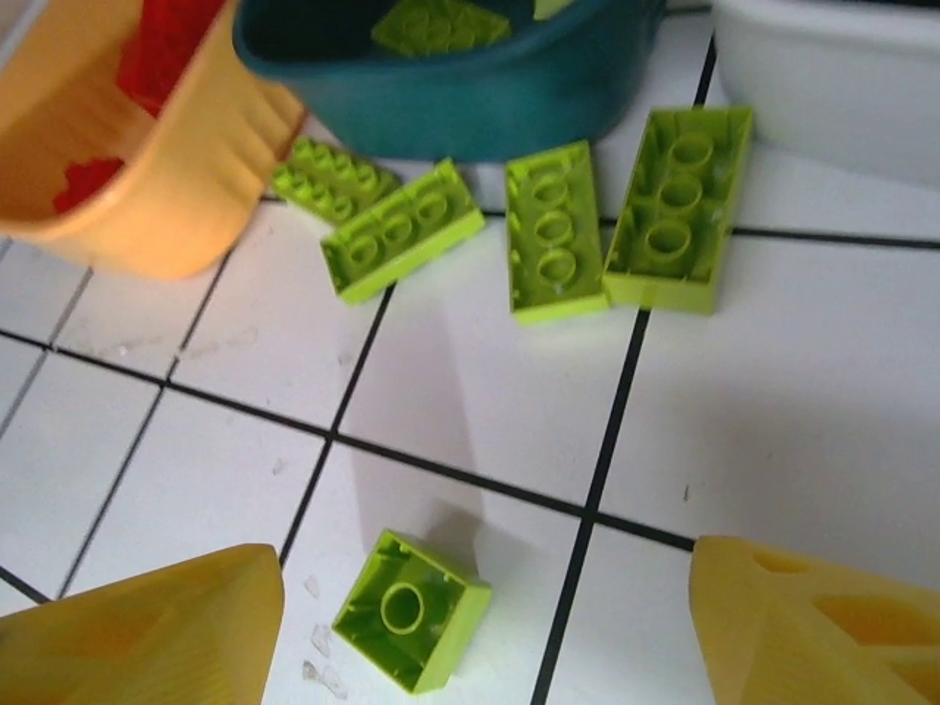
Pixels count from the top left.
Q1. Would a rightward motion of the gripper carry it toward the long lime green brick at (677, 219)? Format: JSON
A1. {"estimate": true}

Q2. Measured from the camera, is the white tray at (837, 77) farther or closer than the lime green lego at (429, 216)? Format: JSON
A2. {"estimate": "closer"}

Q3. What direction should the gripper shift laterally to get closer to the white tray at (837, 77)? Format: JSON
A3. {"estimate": "right"}

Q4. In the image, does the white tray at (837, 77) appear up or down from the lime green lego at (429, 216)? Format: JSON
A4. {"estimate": "up"}

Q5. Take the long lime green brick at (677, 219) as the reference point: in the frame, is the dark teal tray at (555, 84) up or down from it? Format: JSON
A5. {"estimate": "up"}

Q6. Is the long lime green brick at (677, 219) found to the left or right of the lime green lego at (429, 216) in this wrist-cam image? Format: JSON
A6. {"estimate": "right"}

